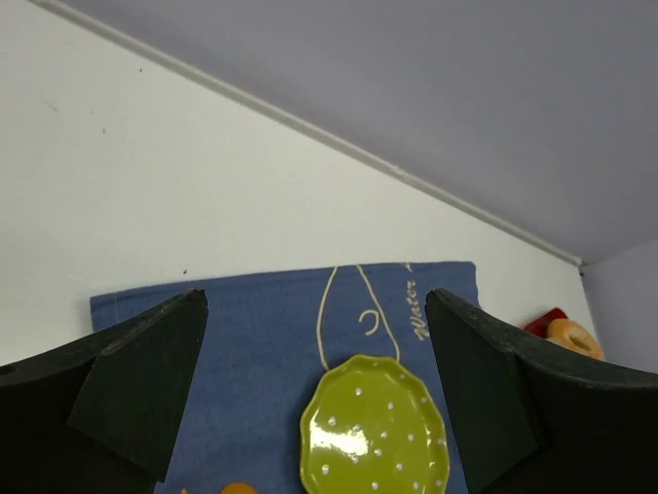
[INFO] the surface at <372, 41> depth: 518 millimeters
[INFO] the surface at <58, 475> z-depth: 73 millimeters
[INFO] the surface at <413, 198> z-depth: 681 millimeters
